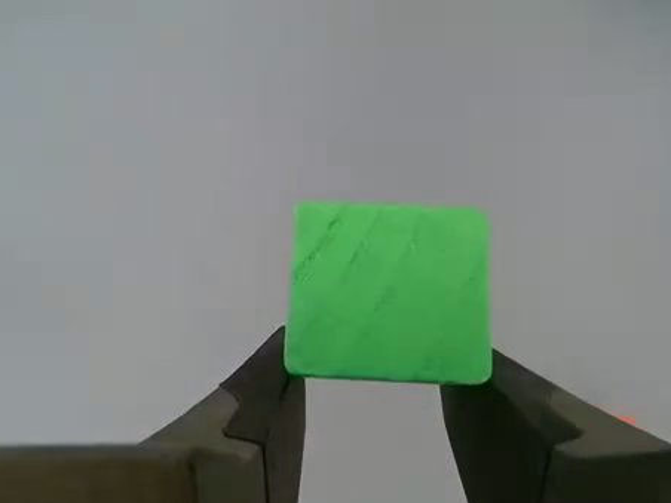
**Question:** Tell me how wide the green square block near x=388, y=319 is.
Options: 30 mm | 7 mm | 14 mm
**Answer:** 30 mm

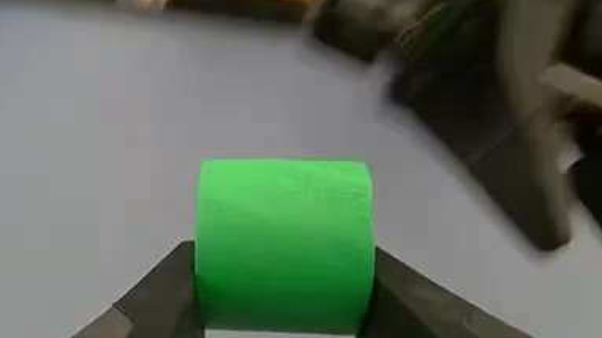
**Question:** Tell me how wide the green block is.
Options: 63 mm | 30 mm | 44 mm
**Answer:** 30 mm

